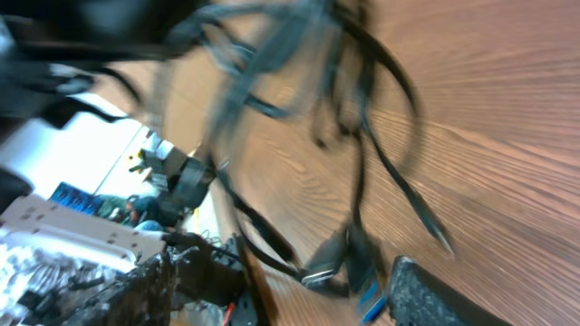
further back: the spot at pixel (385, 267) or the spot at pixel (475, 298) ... The spot at pixel (385, 267).
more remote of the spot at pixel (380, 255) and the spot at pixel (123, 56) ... The spot at pixel (380, 255).
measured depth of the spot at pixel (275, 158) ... 71.6 cm.
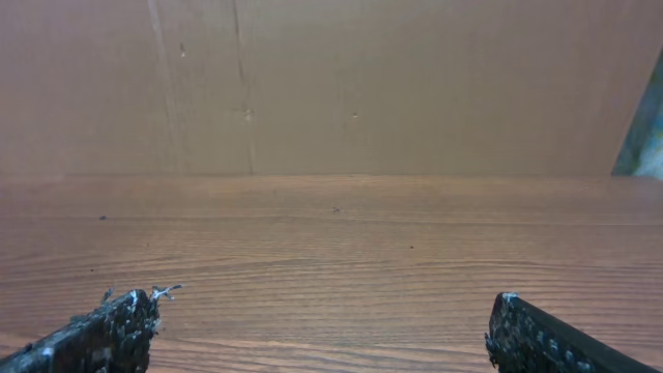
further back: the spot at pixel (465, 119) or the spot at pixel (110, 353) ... The spot at pixel (465, 119).
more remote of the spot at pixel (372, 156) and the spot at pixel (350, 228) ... The spot at pixel (372, 156).
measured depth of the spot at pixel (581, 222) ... 46.7 cm.
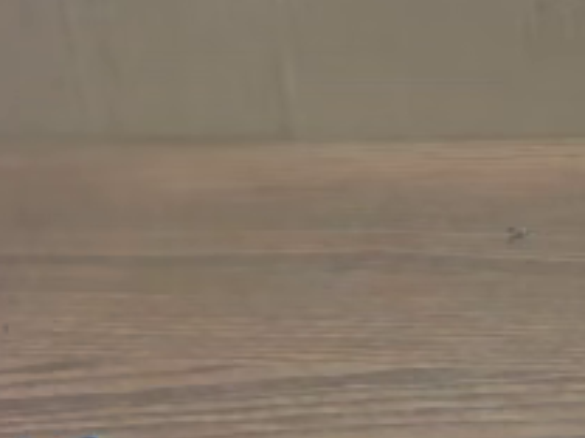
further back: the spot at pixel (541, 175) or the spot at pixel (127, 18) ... The spot at pixel (127, 18).
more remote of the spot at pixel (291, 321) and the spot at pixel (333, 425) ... The spot at pixel (291, 321).
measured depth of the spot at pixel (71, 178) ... 64.1 cm.
